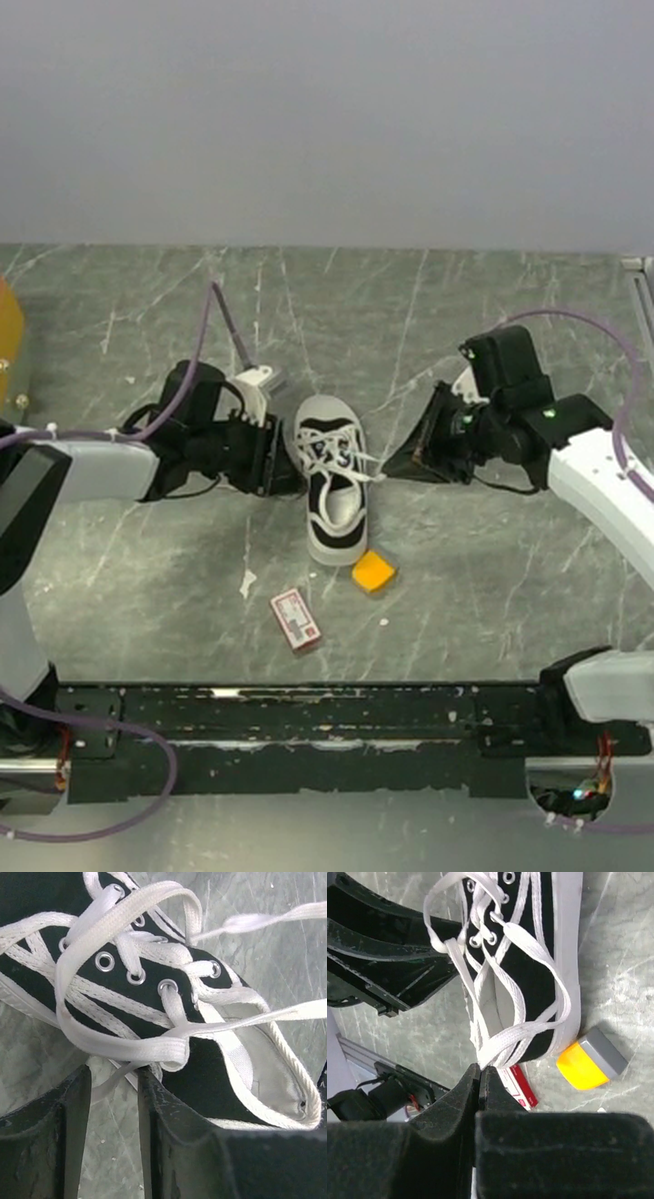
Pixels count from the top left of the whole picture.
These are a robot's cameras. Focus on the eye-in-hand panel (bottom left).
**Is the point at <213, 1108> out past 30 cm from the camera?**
No.

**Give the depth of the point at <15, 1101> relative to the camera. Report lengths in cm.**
Around 14.4 cm.

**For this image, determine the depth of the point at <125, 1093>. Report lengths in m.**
Around 0.190 m.

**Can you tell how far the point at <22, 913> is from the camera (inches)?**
Around 4.3 in.

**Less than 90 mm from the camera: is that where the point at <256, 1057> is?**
No.

